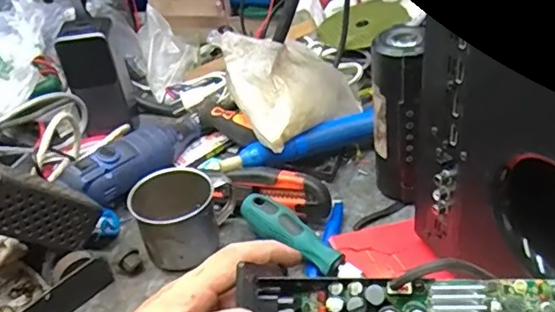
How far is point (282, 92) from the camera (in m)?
0.49
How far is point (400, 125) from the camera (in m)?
0.45
